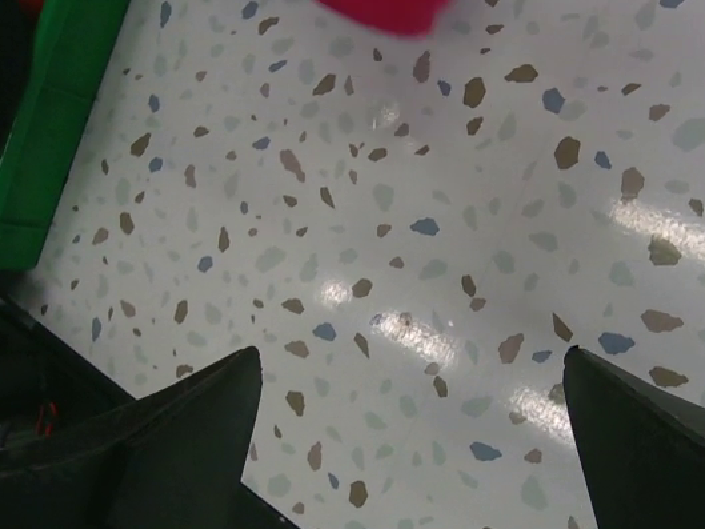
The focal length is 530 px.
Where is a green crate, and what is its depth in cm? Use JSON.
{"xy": [87, 3], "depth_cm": 41.2}
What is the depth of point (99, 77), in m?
0.453
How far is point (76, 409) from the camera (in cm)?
45.5
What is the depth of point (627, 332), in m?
0.292
